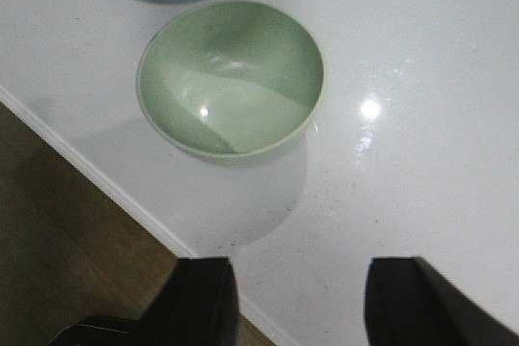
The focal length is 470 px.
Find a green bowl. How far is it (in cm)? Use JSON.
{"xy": [230, 74], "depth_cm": 39.6}
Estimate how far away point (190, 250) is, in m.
0.34
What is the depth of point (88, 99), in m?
0.40
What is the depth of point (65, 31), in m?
0.43
